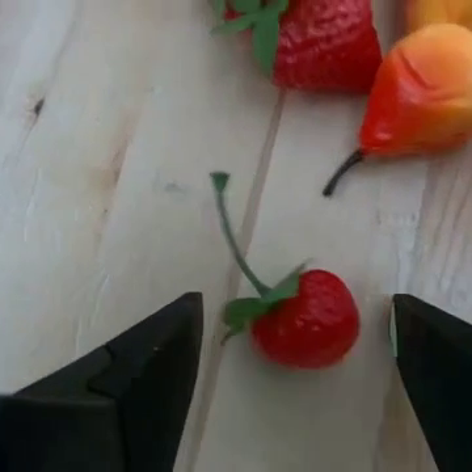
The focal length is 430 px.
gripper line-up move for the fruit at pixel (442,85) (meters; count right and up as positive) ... +0.031, +0.054
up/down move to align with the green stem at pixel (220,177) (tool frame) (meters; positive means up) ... +0.029
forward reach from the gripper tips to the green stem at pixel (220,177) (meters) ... 0.026
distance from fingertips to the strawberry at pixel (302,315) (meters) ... 0.012
